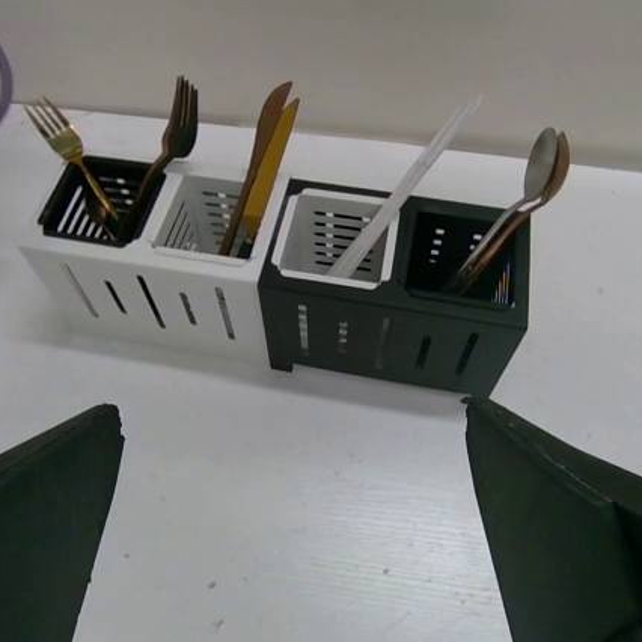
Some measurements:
1. How far away along the pointing direction is the thin copper utensil at pixel column 272, row 110 from the gripper fingertips in mm?
327
2. How far is the gold fork at pixel column 58, row 130 from my fingertips in mm?
424
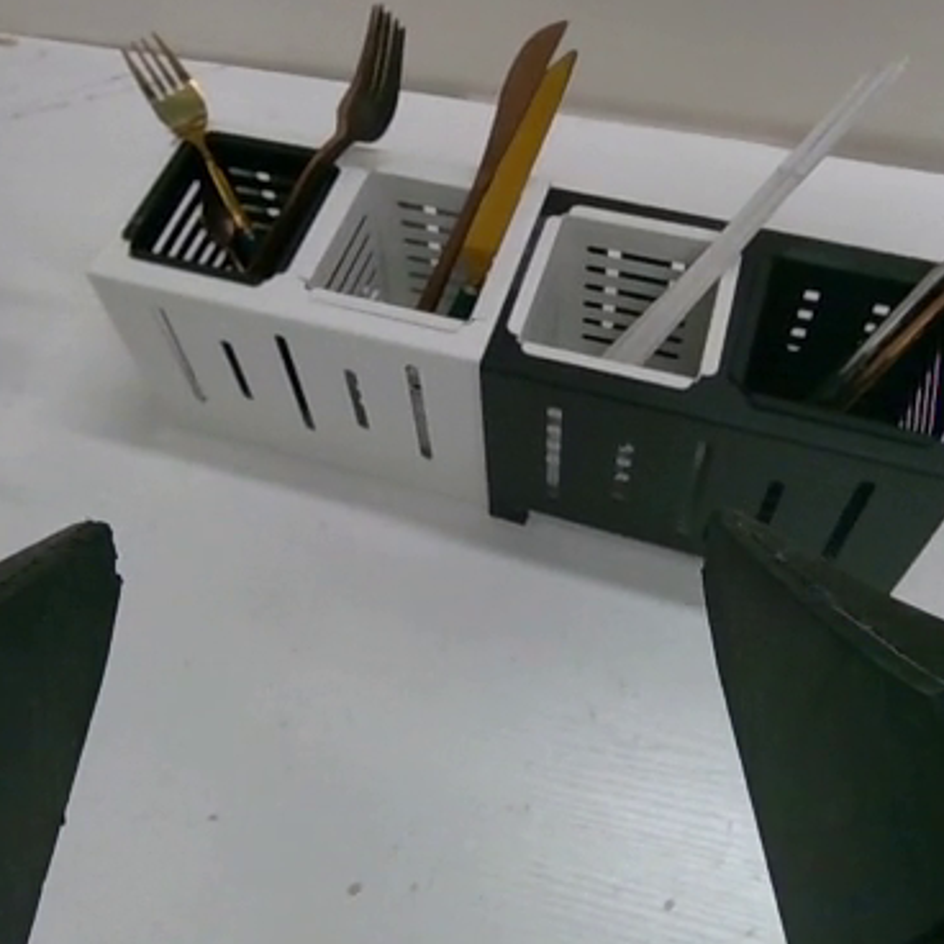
3. How far away along the pointing direction is the thin copper utensil at pixel column 532, row 60 from the gripper fingertips in mm?
308
4. How far is the gold fork at pixel column 162, row 78 from my fingertips in mm?
407
